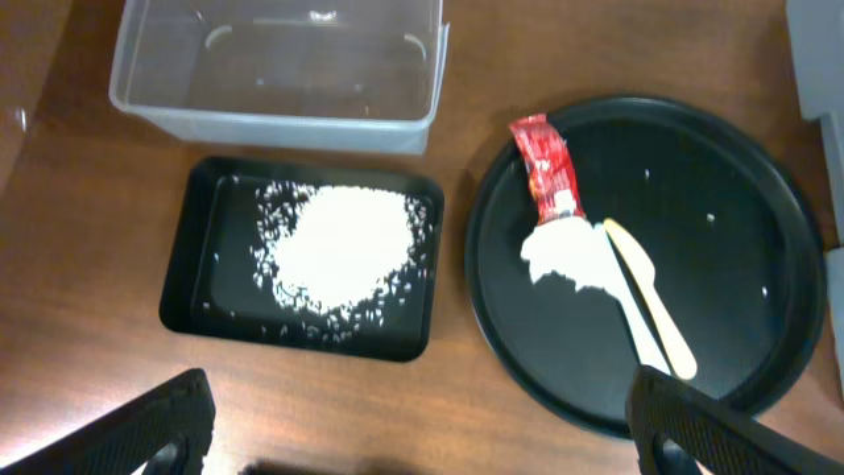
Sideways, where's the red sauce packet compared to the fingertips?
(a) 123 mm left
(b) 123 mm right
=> b
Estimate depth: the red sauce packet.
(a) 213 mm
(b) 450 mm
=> b
